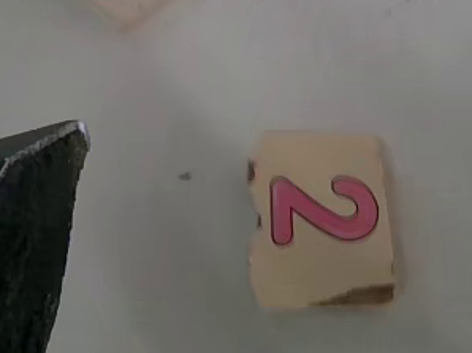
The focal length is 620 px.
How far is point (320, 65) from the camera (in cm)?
14.4
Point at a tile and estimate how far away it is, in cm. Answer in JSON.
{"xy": [322, 250], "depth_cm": 11.8}
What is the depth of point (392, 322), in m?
0.11
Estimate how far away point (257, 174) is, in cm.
12.8
